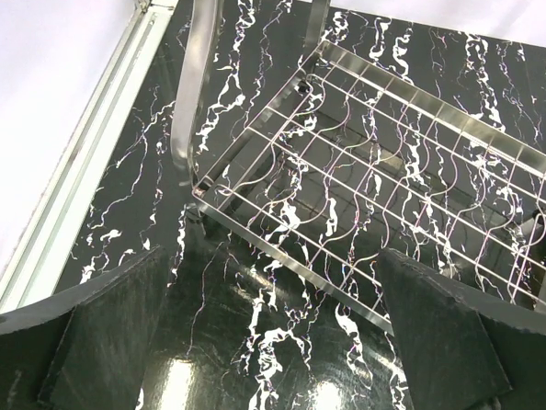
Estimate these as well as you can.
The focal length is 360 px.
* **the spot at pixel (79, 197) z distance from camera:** 43.7 cm
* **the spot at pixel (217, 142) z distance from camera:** 48.3 cm
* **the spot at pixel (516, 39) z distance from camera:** 61.9 cm
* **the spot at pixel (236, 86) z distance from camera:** 52.8 cm
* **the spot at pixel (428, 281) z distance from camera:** 10.3 cm
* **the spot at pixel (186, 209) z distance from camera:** 43.7 cm
